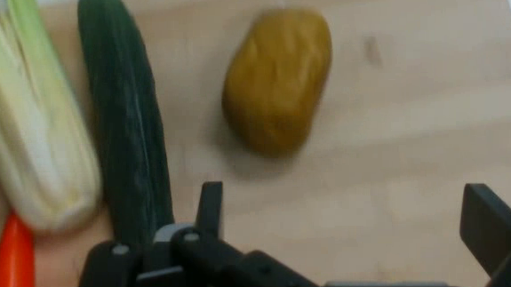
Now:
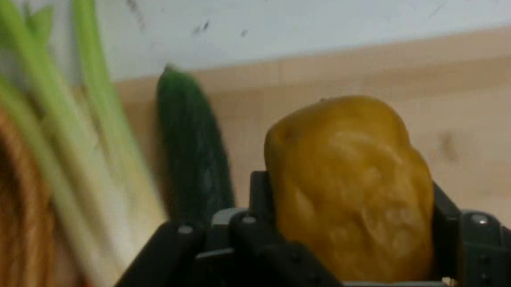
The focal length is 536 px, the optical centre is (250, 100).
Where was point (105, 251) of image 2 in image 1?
[27, 166]
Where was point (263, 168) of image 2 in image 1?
[190, 82]
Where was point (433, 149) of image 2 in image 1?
[358, 54]
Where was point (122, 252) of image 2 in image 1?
[42, 166]
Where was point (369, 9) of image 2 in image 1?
out of view
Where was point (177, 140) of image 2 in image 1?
[95, 55]
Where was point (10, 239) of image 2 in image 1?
out of view
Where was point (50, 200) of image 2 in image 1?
out of view
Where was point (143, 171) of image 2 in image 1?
[66, 89]
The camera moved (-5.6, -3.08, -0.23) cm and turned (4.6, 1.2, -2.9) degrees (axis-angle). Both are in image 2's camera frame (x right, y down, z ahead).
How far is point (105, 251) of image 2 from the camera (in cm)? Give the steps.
Match in image 1: (27, 166)
Lens distortion: small
With the camera's turn undone = (27, 166) rotated by (-4.6, -1.2, 2.9) degrees = (7, 199)
Parallax in x = 7 − 105 = -98 px
Pixels from centre = 7 − 250 = -243 px
Depth = (focal length × move right − pixels from centre × move ahead) / parallax = (536 × (-5.6) − (-243) × (-0.23)) / (-98) = (-3001.6 − 55.89) / (-98) = -3057.49 / (-98) = 31.2 cm
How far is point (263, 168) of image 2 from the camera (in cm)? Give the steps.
Match in image 1: (190, 82)
Lens distortion: small
With the camera's turn undone = (190, 82) rotated by (-4.6, -1.2, 2.9) degrees = (178, 122)
Parallax in x = 178 − 263 = -85 px
Pixels from centre = 178 − 250 = -72 px
Depth = (focal length × move right − pixels from centre × move ahead) / parallax = (536 × (-5.6) − (-72) × (-0.23)) / (-85) = (-3001.6 − 16.56) / (-85) = -3018.16 / (-85) = 35.5 cm
